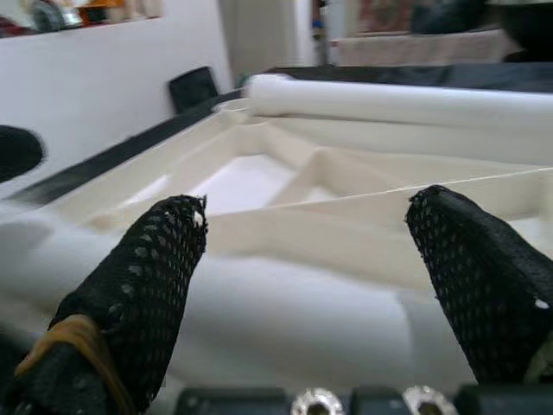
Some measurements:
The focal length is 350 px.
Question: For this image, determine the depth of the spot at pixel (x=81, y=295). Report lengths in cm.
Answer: 6 cm

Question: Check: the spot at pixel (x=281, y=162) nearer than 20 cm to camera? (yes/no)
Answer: No

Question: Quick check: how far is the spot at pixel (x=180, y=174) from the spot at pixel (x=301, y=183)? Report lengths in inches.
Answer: 5 in

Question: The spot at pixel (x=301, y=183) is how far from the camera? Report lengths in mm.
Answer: 281 mm

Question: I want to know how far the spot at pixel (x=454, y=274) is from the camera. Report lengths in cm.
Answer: 8 cm

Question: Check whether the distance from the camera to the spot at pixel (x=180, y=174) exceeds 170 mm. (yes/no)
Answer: Yes

